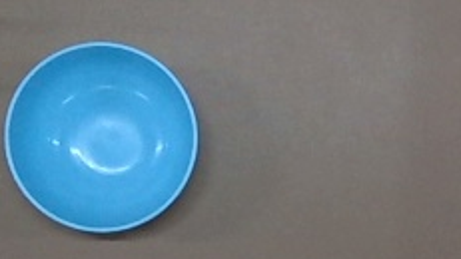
is the blue bowl over 0.2 meters wide
Write 1 for yes and 0 for no.
0
